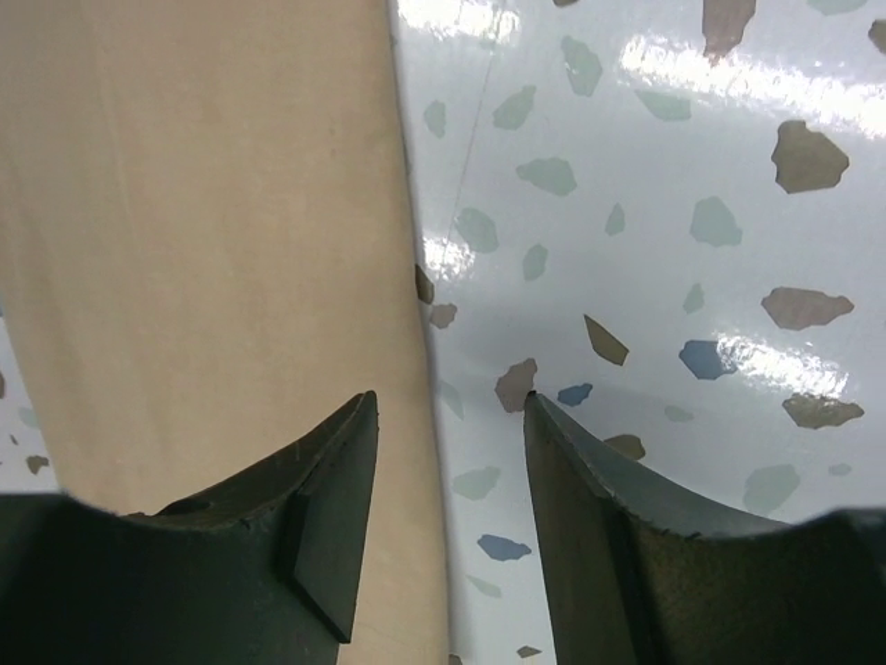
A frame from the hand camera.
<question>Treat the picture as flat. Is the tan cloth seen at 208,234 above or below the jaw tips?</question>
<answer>above</answer>
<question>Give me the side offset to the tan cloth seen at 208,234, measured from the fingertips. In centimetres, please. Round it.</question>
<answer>left by 9</answer>
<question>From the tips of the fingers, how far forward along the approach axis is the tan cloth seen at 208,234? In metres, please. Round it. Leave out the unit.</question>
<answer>0.08</answer>
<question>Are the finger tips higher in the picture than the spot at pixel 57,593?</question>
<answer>yes</answer>
